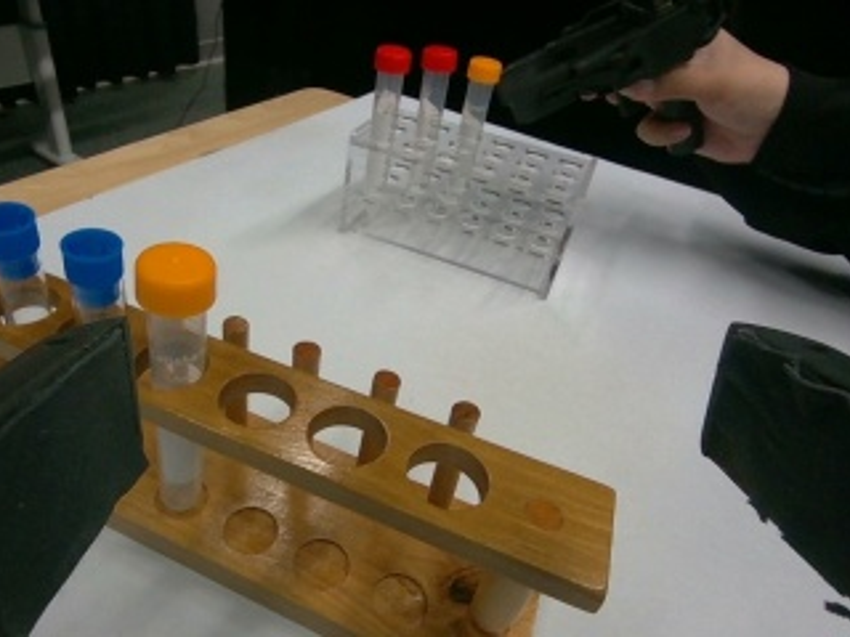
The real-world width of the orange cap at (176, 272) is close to 1.9 centimetres.
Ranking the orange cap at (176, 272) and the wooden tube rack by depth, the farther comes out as the wooden tube rack.
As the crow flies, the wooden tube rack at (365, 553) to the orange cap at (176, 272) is 12.6 centimetres.
